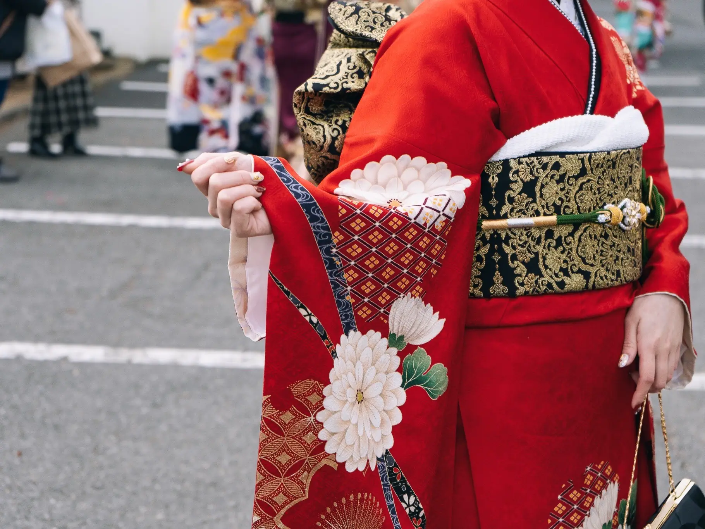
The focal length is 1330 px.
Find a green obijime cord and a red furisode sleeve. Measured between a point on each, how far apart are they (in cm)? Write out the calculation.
Green obijime cord: pixel (603, 216), depth ≈ 173.0 cm
Red furisode sleeve: pixel (666, 234), depth ≈ 189.9 cm
Offset in the image plane ≈ 12.4 cm
Depth offset = 189.9 − 173.0 = 16.9 cm
Straight-line distance = √(offset in the image plane² + depth offset²) = √(12.4² + 16.9²) = 21.0 cm
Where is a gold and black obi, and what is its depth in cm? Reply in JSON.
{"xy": [562, 223], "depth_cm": 170.7}
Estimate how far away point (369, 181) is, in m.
1.646
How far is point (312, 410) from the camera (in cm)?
164.2
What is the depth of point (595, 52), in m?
1.786
